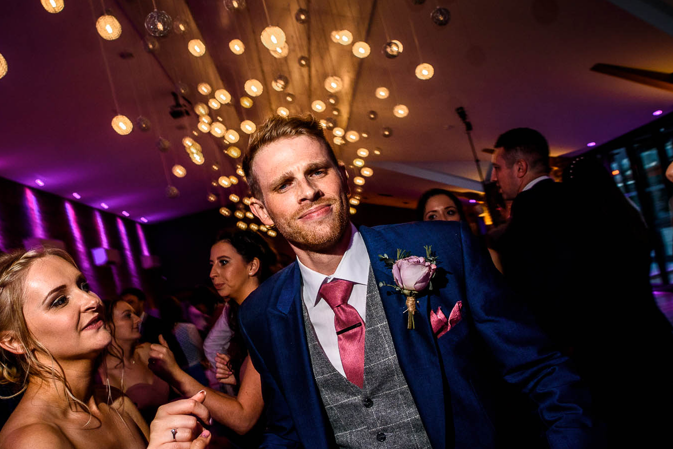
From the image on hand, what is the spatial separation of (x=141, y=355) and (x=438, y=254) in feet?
10.2

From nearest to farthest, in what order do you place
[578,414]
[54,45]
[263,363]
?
[578,414] → [263,363] → [54,45]

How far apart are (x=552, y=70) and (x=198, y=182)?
9680 mm

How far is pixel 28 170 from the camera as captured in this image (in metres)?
9.68

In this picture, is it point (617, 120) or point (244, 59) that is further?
point (617, 120)

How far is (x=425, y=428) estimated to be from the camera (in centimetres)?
146

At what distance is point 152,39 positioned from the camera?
451 cm

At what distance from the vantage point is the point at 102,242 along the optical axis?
13.9 meters

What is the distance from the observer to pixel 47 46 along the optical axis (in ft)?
19.8

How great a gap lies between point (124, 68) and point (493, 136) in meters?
7.81

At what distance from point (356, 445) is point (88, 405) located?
1.01 metres

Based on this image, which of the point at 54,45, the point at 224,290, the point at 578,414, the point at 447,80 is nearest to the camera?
the point at 578,414

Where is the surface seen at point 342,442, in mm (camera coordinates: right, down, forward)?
(20, 705, 1579)

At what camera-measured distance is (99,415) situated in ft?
5.84

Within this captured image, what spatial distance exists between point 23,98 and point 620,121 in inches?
444

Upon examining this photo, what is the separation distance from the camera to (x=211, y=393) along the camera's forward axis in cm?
231

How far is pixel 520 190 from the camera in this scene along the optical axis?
10.2ft

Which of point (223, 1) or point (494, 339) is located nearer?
point (494, 339)

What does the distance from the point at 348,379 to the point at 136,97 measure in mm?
8020

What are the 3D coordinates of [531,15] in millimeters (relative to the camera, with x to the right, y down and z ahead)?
(2532, -2705, 6904)

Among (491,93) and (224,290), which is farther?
(491,93)

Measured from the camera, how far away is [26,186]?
10.4m

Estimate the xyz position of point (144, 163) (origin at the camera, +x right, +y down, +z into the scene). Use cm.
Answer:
(-436, -135, 1151)
